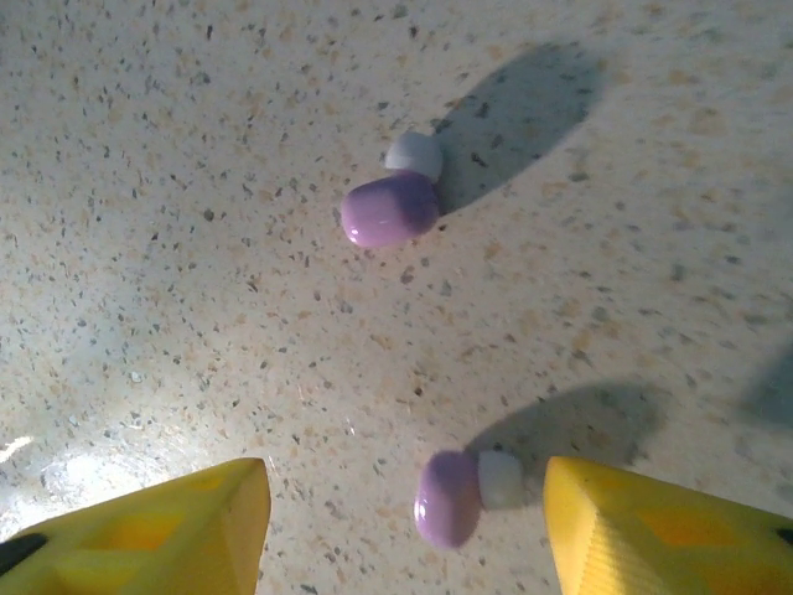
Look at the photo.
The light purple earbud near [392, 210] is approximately 1.4 centimeters in width.
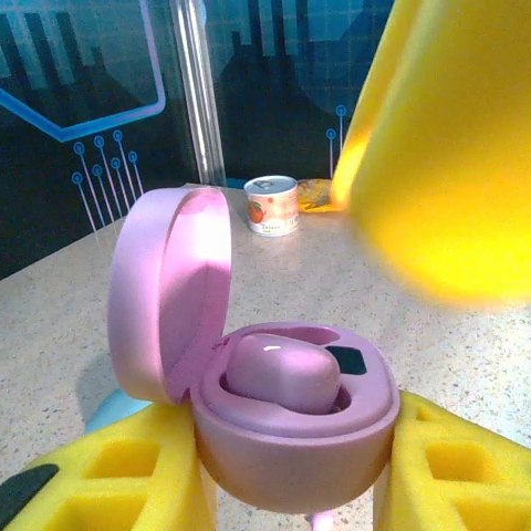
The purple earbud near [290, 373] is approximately 1.2 centimeters in width.
